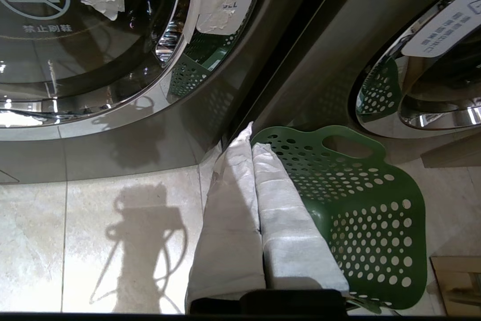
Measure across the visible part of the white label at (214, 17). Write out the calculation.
True size ≈ 4.9 cm
Endpoints: (198, 17), (244, 17)
Apparent size = 244 − 198 = 46 px
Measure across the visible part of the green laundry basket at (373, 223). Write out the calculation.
True size ≈ 35.7 cm
Endpoints: (313, 131), (421, 296)
Apparent size = √((421 − 313)² + (296 − 131)²) = 197 px
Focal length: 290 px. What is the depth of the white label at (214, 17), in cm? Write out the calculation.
Distance = focal length × true size / apparent size = 290 × 4.9 / 46 = 30.9 cm
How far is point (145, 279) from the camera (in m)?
0.71
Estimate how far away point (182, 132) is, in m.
0.57
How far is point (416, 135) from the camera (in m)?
0.65
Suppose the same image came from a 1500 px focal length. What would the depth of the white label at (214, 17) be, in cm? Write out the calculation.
Distance = focal length × true size / apparent size = 1500 × 4.9 / 46 = 159.8 cm
